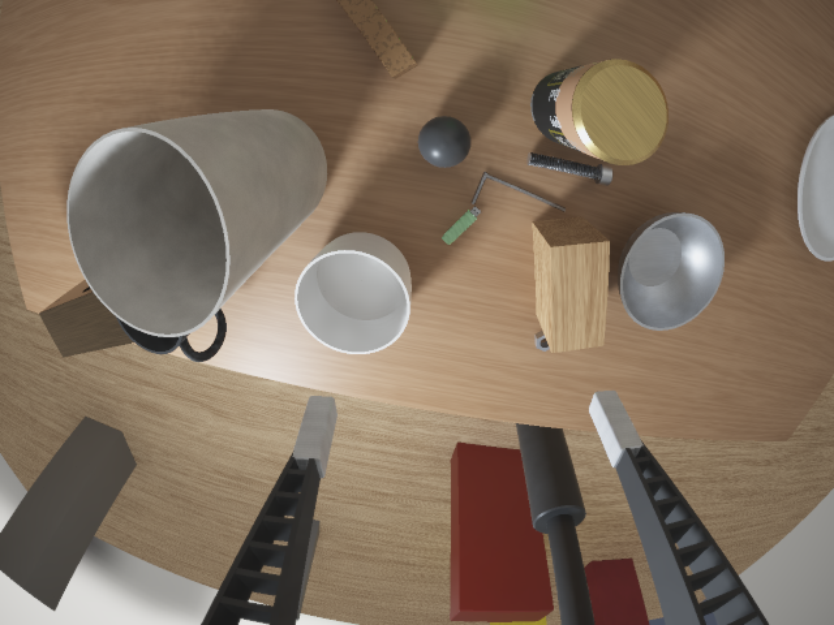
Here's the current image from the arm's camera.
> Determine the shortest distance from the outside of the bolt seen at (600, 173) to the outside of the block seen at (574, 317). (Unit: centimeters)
3.5 centimetres
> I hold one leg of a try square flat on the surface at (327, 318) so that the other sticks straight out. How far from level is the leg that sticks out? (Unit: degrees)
4 degrees
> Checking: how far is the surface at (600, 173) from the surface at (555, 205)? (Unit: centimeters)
5.0 centimetres
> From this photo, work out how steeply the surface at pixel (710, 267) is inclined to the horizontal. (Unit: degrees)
70 degrees
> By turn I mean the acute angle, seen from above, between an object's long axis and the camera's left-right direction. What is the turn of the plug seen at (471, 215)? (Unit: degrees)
48 degrees
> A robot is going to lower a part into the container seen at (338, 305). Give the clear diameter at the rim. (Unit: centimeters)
9.7 centimetres
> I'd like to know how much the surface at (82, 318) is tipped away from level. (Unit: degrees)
0 degrees
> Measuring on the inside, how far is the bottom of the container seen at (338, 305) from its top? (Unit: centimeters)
5.3 centimetres
